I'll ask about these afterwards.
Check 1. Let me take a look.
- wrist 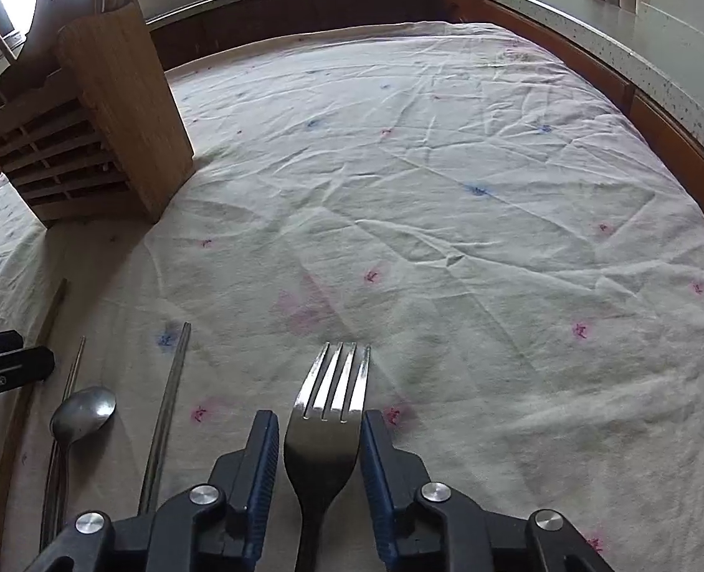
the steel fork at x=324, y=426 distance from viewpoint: 11 centimetres
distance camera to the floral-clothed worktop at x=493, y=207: 19 centimetres
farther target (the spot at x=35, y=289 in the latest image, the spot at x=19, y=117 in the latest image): the spot at x=35, y=289 in the latest image
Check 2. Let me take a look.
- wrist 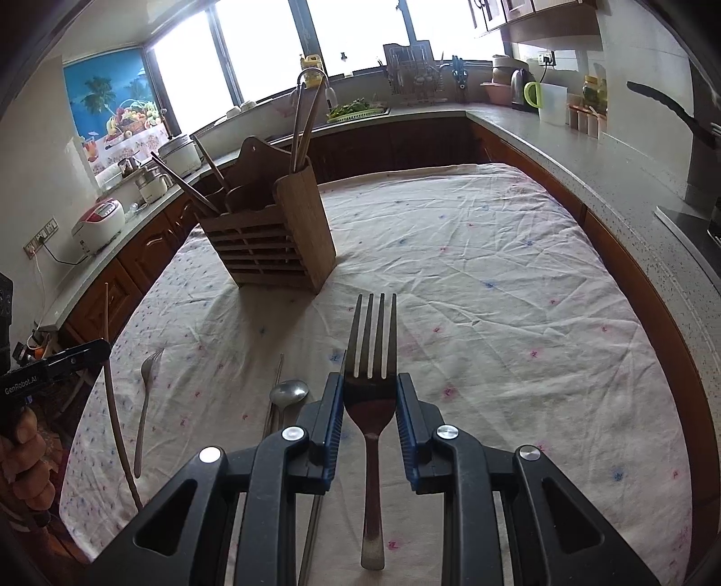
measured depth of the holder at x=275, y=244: 28 centimetres
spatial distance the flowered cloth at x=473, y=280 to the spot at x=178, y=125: 265 centimetres
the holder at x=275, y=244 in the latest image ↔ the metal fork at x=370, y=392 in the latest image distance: 22 centimetres
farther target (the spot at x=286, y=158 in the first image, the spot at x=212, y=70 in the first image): the spot at x=212, y=70 in the first image
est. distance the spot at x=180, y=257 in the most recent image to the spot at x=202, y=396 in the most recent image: 43 centimetres
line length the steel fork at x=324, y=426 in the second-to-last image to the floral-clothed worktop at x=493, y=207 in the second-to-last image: 14 centimetres
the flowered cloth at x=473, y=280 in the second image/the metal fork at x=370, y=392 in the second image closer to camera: the metal fork
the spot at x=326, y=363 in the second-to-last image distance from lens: 14 centimetres
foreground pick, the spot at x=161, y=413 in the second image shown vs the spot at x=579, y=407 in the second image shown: the spot at x=579, y=407 in the second image shown
